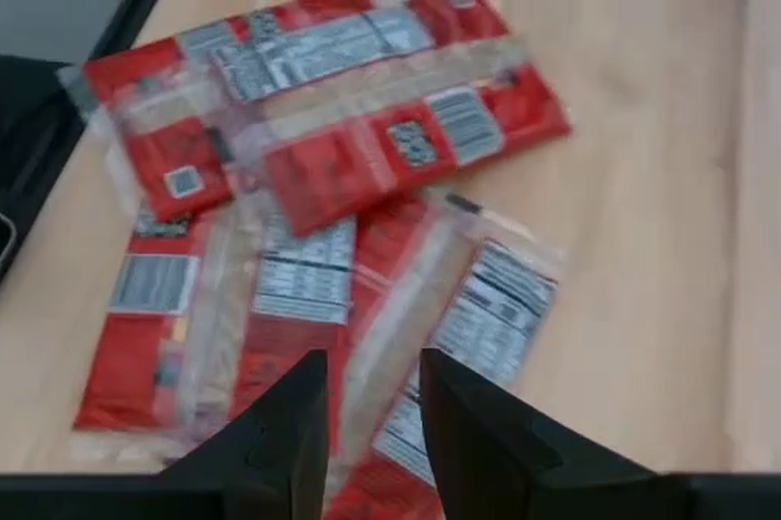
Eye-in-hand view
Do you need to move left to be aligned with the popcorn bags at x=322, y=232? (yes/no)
Yes
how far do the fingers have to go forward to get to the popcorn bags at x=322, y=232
12.4 centimeters
